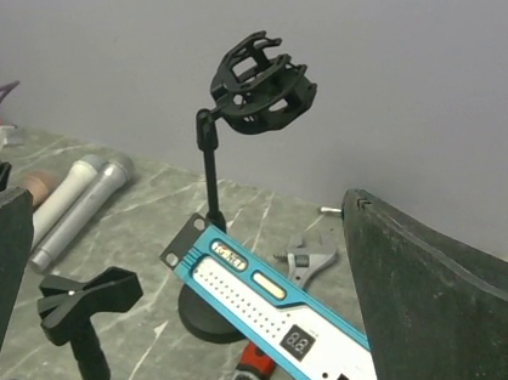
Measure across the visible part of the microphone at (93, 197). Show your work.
Physical size ≈ 22.1 cm
Edge pixels: (33, 265), (128, 159)
Size in the image = sqrt((128 - 33)^2 + (265 - 159)^2) = 142 px
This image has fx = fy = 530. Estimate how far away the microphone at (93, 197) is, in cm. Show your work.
Distance = focal length * physical size / size in the image = 530 * 22.1 / 142 = 82.5 cm
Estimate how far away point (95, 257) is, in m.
0.737
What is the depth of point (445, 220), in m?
0.708
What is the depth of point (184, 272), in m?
0.361
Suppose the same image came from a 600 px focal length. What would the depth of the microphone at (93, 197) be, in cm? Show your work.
Distance = focal length * physical size / size in the image = 600 * 22.1 / 142 = 93.4 cm
